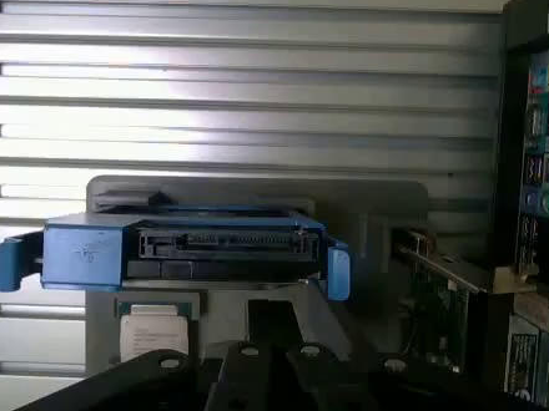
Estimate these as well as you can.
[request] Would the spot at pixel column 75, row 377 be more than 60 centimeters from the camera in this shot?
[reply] nope
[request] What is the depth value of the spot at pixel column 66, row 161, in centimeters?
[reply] 30.9 centimeters
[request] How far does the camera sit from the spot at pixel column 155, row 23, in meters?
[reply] 0.303 meters
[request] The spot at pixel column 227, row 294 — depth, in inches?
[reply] 12.5 inches
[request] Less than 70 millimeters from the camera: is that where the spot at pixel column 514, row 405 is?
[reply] nope
